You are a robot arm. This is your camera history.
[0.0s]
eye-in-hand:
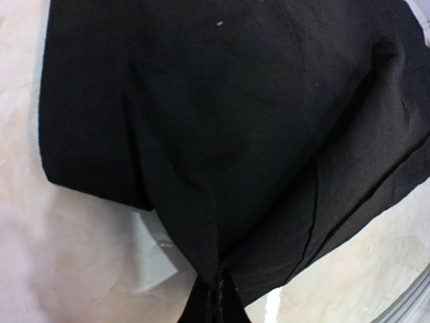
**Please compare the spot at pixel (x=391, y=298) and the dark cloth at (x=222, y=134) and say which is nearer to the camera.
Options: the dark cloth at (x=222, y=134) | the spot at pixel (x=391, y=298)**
the dark cloth at (x=222, y=134)

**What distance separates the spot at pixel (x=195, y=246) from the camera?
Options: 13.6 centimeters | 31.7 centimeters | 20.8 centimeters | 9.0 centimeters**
9.0 centimeters

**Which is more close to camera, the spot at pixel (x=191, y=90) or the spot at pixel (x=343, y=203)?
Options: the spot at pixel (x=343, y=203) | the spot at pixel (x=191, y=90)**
the spot at pixel (x=191, y=90)

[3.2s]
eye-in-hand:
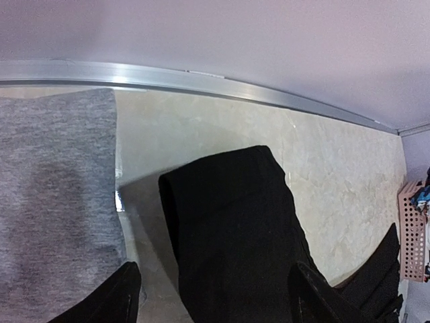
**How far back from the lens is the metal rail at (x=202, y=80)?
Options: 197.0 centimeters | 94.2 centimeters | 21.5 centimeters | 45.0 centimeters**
21.5 centimeters

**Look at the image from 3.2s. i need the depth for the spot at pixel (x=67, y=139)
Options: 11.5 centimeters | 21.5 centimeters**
11.5 centimeters

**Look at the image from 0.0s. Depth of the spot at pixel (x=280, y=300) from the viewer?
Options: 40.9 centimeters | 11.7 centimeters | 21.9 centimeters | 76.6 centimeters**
11.7 centimeters

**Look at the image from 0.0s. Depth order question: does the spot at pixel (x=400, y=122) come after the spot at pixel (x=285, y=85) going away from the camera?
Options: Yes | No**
Yes

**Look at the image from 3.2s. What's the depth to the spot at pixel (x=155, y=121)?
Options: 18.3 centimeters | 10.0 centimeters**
18.3 centimeters

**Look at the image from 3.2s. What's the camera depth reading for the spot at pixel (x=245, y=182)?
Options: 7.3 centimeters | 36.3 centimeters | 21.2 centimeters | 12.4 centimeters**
21.2 centimeters

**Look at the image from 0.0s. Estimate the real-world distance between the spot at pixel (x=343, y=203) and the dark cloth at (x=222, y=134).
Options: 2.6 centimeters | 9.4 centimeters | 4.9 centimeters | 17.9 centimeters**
9.4 centimeters

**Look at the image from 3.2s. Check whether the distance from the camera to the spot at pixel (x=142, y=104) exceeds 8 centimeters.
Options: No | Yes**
Yes

